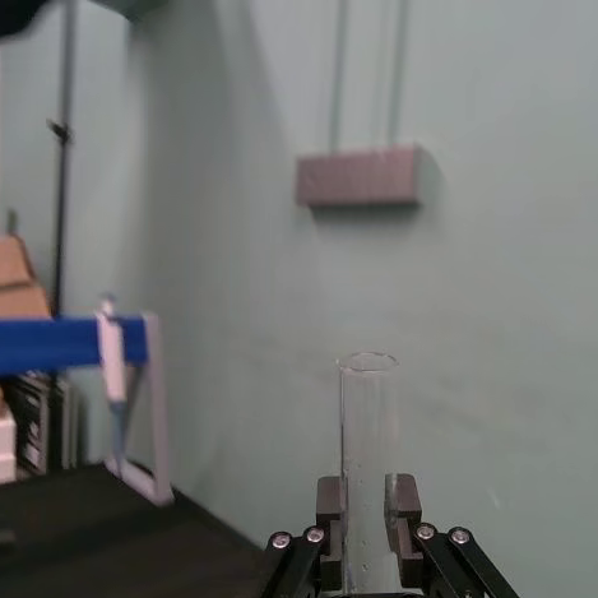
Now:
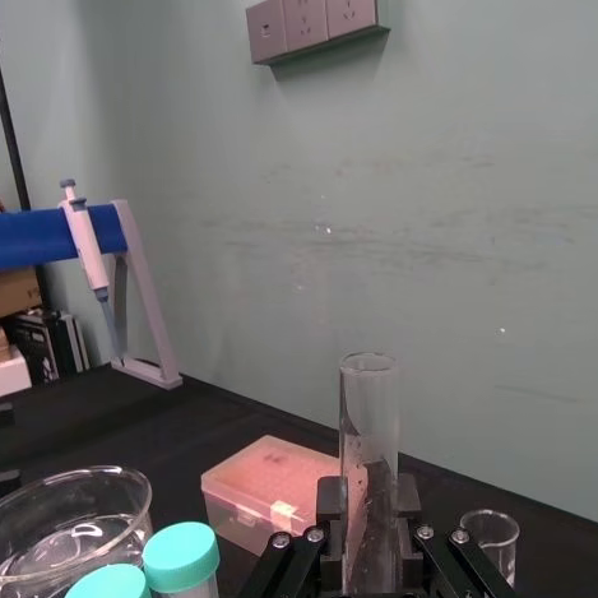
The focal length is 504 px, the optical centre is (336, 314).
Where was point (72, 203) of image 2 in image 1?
[108, 318]
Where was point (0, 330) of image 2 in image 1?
out of view
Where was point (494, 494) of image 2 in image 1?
out of view
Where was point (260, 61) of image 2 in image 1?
[303, 203]
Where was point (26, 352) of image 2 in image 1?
[16, 413]
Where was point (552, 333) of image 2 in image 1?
[544, 513]
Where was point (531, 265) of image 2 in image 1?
[529, 442]
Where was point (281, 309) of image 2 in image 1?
[280, 428]
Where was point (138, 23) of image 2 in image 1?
[197, 144]
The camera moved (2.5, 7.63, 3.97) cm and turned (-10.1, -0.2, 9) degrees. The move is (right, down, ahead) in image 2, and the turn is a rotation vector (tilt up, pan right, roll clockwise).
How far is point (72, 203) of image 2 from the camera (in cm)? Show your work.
In image 1: (108, 318)
Lens distortion: small
Corrected for the turn = (108, 318) rotated by (10.1, 0.2, -9) degrees = (105, 265)
Disparity in y = 265 - 203 = 62 px
Pixels from centre = 265 - 314 = -49 px
Depth = (focal length * move down - pixels from centre * move ahead) / disparity = (504 * 7.63 - (-49) * 3.97) / 62 = (3845.52 - (-194.53)) / 62 = 4040.05 / 62 = 65.2 cm
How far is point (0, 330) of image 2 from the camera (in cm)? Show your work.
In image 1: out of view, so can't triangulate
Estimated depth: about 163.1 cm
